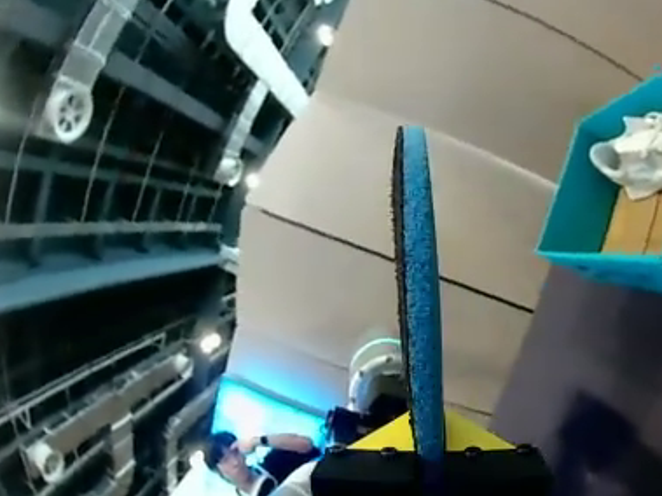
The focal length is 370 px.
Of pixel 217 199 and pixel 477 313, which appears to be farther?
pixel 217 199

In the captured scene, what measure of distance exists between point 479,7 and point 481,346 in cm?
173.2

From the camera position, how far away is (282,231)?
1.715 metres

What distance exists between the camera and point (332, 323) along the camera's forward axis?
187.3 cm

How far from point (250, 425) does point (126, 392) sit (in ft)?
12.751

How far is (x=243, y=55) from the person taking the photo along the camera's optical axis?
14.198ft

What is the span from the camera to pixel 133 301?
16.347 ft

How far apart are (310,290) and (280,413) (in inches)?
28.26

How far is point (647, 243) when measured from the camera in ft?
1.429

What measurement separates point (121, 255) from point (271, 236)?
13.029 feet

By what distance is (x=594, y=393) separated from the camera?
450mm

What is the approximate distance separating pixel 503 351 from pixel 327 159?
127.7 centimetres

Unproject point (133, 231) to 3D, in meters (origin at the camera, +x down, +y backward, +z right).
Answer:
(-0.282, -4.765, -2.889)

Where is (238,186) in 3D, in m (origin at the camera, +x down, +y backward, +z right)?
(-1.086, -6.335, -1.673)

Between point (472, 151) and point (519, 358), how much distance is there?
1.290 meters

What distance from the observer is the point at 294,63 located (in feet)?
18.914

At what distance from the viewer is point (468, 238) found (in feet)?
5.303

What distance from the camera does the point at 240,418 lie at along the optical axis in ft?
6.300

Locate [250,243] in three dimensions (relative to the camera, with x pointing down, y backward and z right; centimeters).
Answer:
(-2.5, -181.1, -40.5)

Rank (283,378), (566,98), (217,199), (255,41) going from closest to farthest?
(566,98), (283,378), (255,41), (217,199)

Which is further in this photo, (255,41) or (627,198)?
(255,41)

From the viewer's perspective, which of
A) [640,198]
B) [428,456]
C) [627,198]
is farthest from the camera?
[627,198]
